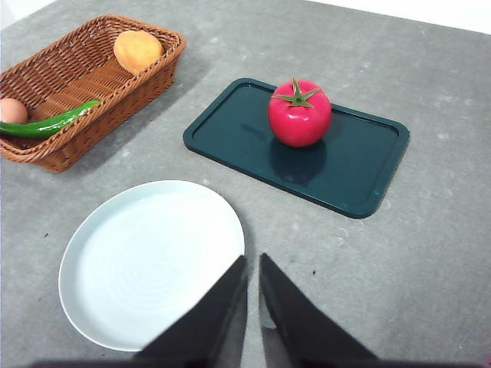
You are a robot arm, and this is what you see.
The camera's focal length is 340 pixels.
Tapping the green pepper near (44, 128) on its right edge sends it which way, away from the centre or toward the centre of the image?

away from the centre

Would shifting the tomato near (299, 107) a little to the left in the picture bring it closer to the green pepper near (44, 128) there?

yes

